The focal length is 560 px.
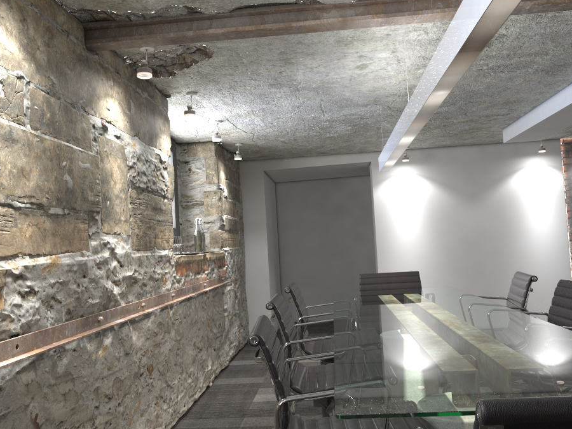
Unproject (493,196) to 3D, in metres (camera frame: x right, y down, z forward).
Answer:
(2.41, -0.21, 6.56)

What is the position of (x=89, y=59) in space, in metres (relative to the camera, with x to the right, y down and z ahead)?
(-0.90, -0.71, 2.59)

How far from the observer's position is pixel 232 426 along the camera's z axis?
136 inches

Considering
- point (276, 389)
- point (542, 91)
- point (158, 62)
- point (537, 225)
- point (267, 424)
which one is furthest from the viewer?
point (537, 225)

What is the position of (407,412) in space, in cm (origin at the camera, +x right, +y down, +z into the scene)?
(27, 44, 125)

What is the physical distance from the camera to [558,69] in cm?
372

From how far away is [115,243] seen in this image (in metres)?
2.76

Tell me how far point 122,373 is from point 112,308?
1.11 ft

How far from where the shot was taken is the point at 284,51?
3.07 meters

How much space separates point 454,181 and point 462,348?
4.95 meters

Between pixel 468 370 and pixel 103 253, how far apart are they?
5.54 feet

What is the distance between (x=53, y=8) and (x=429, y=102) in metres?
1.55

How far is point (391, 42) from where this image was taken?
3.04 meters

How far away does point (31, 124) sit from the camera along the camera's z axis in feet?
6.74

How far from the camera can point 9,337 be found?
1808 mm

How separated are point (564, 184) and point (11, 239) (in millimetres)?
6186

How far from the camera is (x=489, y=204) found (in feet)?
21.5

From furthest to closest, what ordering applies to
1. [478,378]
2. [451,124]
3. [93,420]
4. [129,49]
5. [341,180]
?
1. [341,180]
2. [451,124]
3. [129,49]
4. [93,420]
5. [478,378]

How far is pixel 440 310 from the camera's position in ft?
9.73

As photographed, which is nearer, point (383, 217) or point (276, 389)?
point (276, 389)

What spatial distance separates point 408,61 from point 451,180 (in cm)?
351

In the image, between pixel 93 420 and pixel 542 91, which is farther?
pixel 542 91

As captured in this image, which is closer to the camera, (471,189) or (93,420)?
(93,420)
